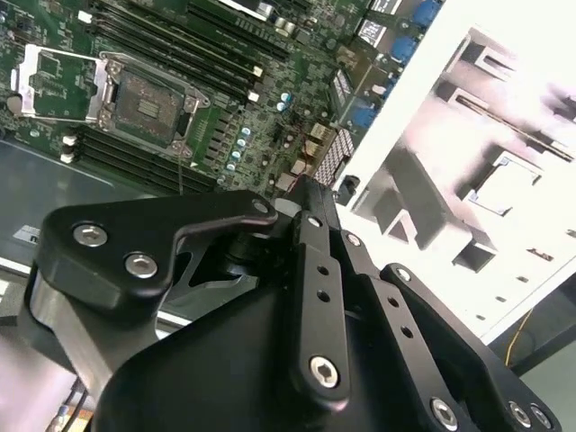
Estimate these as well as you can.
From the viewpoint of this photo, pixel (178, 65) is 31.3 cm away.
Looking through the camera, pixel (519, 190) is about 36.2 cm away.
Depth comparison of pixel (476, 122) and pixel (85, 337): the farther is pixel (476, 122).
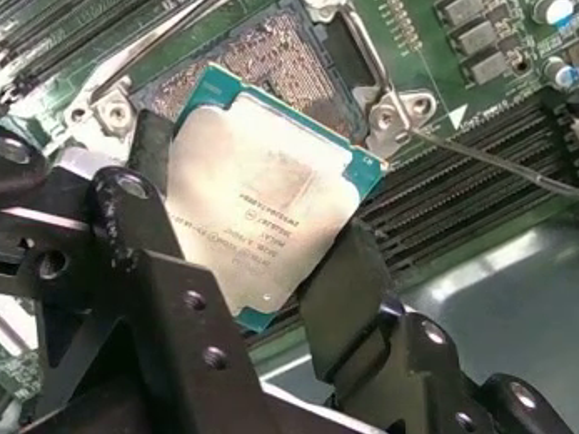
From the viewpoint of this photo, pixel (481, 162) is 23.2 cm away.
Looking through the camera, pixel (284, 144) is about 14.0 cm away.
Depth comparison of pixel (32, 15) and pixel (573, 177): the farther is pixel (573, 177).
